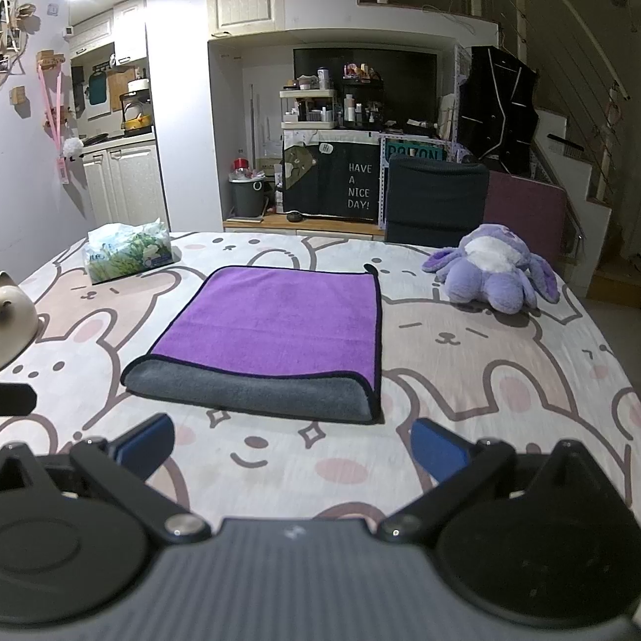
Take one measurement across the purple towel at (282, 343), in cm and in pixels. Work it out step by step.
Real span ~ 30.2 cm
Opposite edges: (155, 342), (379, 344)
Apparent span = sqrt((379 - 155)**2 + (344 - 342)**2) = 224 px
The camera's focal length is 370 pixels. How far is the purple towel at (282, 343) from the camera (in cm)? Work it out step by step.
Depth = focal length * real span / apparent span = 370 * 30.2 / 224 = 49.9 cm
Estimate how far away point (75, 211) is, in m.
1.165
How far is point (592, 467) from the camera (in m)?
0.064
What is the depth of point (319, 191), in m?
2.192
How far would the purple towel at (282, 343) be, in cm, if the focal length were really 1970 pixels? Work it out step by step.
Depth = focal length * real span / apparent span = 1970 * 30.2 / 224 = 265.6 cm
